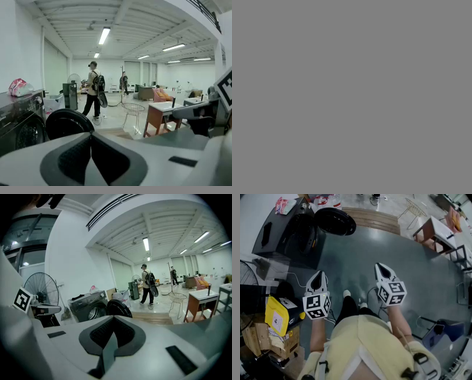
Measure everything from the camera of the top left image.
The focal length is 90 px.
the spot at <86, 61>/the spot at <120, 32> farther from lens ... spot at <86, 61>
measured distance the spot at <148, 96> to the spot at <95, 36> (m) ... 3.91
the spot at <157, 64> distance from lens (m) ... 5.67
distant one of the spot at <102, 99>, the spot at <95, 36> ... spot at <95, 36>
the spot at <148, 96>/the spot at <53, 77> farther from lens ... spot at <148, 96>
